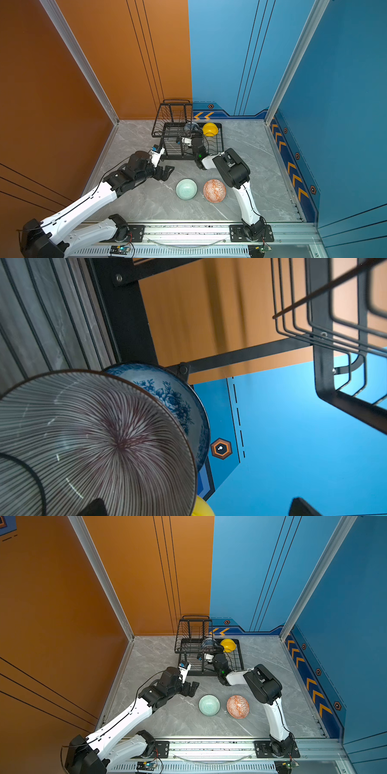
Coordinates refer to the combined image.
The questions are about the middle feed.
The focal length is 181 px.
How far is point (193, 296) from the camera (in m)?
0.184
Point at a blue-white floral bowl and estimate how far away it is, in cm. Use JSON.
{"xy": [173, 393], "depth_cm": 18.9}
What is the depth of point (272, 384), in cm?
32.7
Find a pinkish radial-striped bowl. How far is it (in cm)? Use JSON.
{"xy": [83, 448], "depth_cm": 13.4}
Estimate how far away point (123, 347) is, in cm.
21.1
